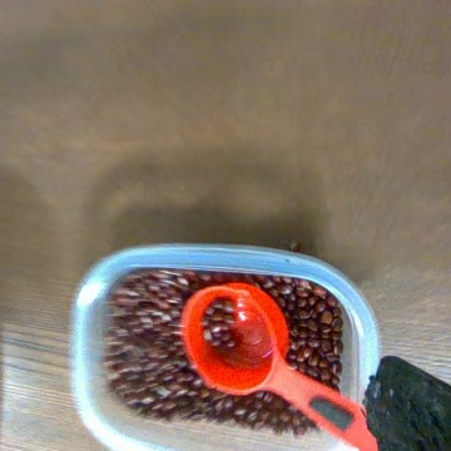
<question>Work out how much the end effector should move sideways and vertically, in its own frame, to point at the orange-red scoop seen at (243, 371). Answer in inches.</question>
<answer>Go 1.4 in right and 3.9 in down.</answer>
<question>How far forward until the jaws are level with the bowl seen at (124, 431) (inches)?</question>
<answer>3.5 in forward.</answer>
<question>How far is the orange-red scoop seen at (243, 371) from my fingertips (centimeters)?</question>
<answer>Something like 14.5 cm.</answer>
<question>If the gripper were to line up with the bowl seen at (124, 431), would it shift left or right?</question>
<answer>Left, as far as I can tell.</answer>
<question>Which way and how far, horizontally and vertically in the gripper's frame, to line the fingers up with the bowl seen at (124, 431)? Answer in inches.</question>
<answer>Go 1.3 in left and 5.2 in down.</answer>
